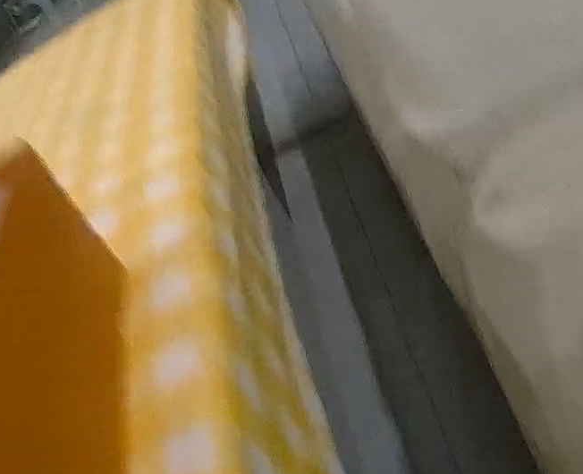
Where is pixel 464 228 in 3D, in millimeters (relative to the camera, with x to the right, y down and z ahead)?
(115, -7, 442)

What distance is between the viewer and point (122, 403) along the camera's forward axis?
35.3 cm

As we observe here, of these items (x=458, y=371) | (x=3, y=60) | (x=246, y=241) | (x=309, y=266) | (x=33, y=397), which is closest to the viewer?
(x=33, y=397)

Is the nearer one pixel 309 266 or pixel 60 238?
pixel 60 238

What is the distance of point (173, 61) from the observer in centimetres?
72.1

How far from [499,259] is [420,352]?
45.8 cm

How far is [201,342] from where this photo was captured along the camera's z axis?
1.203 ft

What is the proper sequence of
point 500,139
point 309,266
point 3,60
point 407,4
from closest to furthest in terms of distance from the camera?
point 500,139, point 407,4, point 309,266, point 3,60

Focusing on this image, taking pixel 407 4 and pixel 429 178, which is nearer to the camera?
pixel 429 178

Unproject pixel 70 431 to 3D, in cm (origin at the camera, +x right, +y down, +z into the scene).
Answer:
(-10.7, 8.6, 29.6)

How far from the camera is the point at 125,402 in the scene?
359 mm

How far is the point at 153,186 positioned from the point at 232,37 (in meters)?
0.51

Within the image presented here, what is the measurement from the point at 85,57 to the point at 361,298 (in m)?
0.53

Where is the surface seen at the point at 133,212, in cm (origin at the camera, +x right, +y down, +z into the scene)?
(-12.0, -2.1, 50.1)

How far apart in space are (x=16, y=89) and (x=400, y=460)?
79.6 cm

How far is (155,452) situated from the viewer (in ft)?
1.06

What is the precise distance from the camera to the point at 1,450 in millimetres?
244

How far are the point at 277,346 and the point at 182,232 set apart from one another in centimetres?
10.1

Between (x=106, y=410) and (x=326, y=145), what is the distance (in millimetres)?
1002

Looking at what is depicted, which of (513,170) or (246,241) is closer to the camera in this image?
(513,170)

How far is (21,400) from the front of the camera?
0.895 ft

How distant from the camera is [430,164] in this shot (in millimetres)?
493

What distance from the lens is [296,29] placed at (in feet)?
5.98
